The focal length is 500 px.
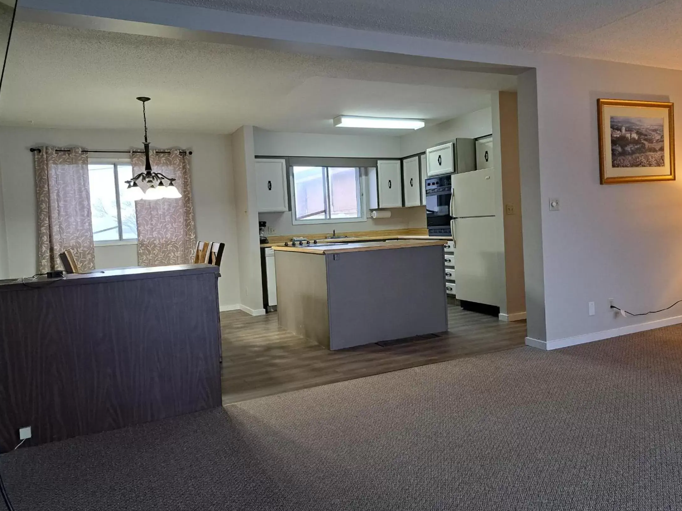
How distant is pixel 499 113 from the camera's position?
5.25 meters

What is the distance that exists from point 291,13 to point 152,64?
55.3 inches

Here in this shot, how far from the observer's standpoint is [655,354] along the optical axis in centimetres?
378

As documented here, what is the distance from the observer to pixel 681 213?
463cm

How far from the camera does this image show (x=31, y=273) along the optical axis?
234 inches

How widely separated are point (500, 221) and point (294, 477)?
12.7 ft

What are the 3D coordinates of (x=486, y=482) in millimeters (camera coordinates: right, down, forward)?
(607, 951, 2094)

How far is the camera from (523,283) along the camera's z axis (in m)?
5.50

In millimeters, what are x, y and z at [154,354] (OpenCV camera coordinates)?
(-1119, 593, 3029)

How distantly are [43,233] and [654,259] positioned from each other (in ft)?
21.2

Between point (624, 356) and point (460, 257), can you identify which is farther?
point (460, 257)

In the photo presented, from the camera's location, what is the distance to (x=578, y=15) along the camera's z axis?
325cm

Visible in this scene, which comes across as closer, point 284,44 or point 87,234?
point 284,44

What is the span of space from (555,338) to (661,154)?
1.98 metres

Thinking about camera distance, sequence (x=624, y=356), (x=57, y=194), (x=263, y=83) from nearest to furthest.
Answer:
(x=624, y=356), (x=263, y=83), (x=57, y=194)

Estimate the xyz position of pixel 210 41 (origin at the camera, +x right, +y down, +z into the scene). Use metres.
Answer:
(-0.78, -1.29, 3.03)

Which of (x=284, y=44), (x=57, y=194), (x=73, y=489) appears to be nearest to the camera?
(x=73, y=489)

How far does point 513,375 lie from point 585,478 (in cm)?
142

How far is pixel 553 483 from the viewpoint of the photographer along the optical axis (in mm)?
2051

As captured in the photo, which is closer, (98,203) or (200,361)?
(200,361)

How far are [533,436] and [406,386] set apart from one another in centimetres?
102

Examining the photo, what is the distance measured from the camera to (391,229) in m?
8.17

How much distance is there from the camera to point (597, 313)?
4.31 m
